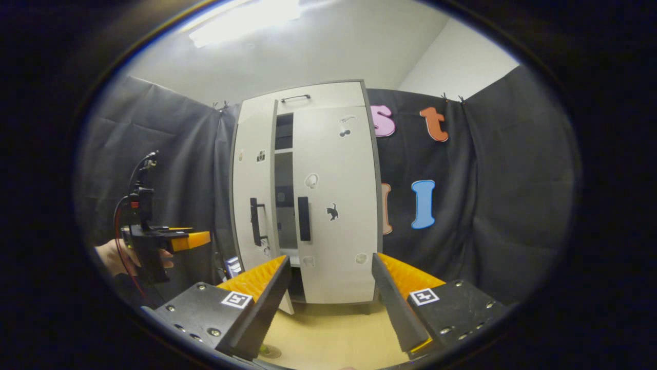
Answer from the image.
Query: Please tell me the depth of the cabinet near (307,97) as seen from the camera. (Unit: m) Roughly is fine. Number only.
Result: 0.54
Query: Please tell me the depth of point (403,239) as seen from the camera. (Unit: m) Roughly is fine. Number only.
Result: 0.86
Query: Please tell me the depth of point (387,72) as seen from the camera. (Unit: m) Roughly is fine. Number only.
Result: 1.73
